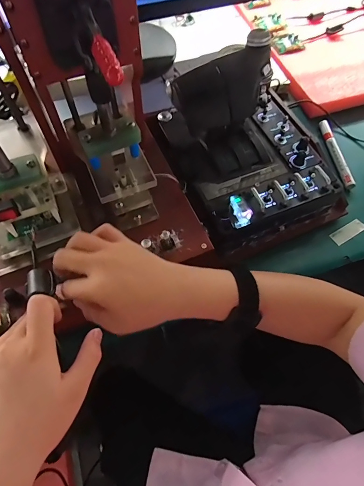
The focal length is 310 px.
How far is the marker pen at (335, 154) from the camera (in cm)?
52.8
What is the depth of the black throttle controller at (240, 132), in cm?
44.2
